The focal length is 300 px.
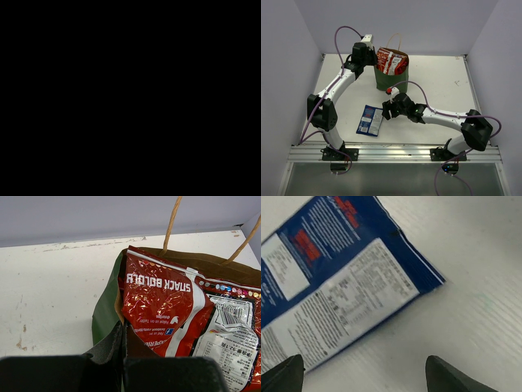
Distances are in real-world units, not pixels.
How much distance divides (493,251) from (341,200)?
5.26 inches

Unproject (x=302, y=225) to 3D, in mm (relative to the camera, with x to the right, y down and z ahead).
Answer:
(-81, -61, 268)

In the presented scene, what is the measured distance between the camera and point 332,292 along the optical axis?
0.813 feet

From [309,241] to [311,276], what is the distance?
0.032m

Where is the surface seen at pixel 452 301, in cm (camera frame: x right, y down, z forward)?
(4.7, 0.6, 23.4)

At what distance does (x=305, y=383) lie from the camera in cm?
24.9

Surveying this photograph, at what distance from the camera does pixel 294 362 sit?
130 millimetres

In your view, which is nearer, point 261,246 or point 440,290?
point 440,290

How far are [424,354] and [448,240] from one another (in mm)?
91

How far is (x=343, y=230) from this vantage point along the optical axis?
0.256 m

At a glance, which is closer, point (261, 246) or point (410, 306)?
point (410, 306)

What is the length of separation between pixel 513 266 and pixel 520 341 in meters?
0.056

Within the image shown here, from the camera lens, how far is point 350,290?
0.244 meters

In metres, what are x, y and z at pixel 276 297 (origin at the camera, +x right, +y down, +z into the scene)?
(-0.105, 0.003, 0.263)

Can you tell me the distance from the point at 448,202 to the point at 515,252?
64 millimetres

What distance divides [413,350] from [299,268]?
12.3 cm

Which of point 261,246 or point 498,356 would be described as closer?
point 498,356

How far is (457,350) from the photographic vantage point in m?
0.229

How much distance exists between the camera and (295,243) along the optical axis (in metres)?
0.266

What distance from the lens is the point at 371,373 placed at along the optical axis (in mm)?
240

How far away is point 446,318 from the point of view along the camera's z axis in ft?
0.767
